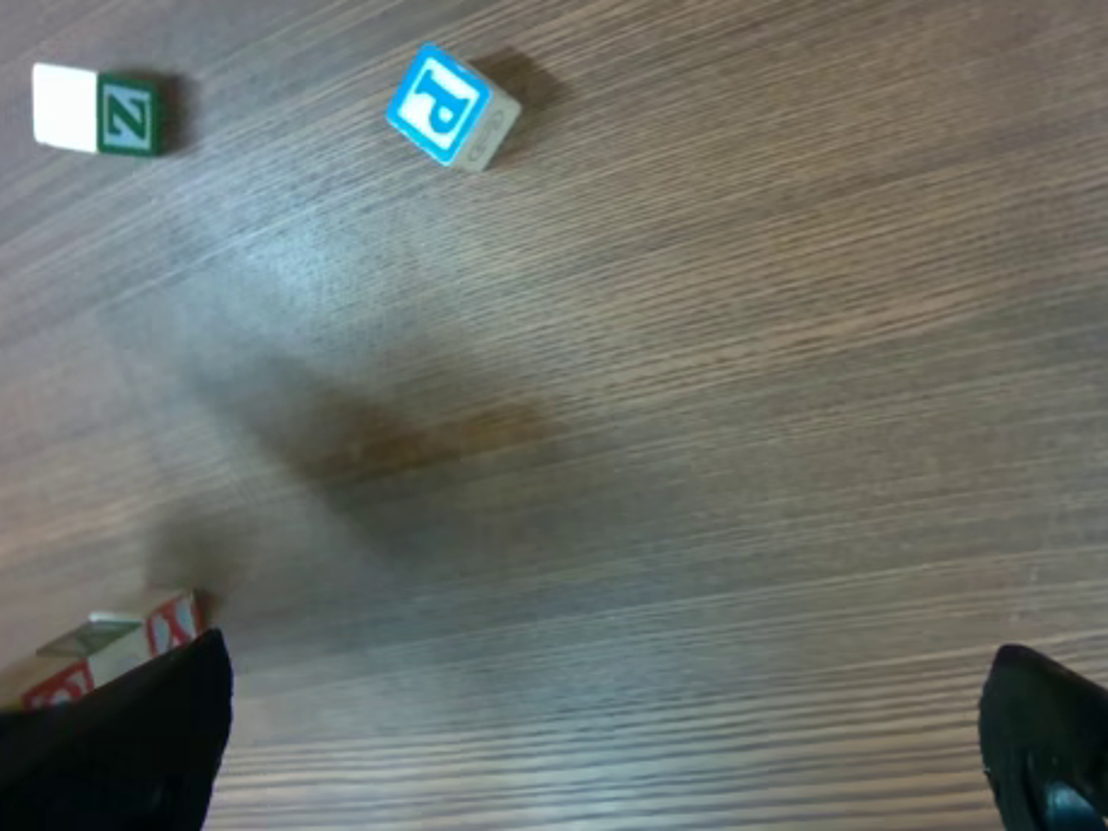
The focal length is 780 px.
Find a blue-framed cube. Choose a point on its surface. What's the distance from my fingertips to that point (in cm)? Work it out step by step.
Where the fingertips would meet: pixel (605, 682), depth ≈ 9.5 cm
Blue-framed cube: pixel (456, 112), depth ≈ 26.0 cm
Ahead = object depth - fingertip depth = 26.0 - 9.5 = 16.5 cm
Right of the fingertips ≈ -5.0 cm
Down from the fingertips ≈ -12.9 cm
Total distance = √(ahead² + right² + down²) = √(16.5² + (-5.0)² + (-12.9)²) = 21.5 cm
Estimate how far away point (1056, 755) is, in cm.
8.0
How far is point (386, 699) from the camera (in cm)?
35.3
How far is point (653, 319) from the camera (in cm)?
28.8
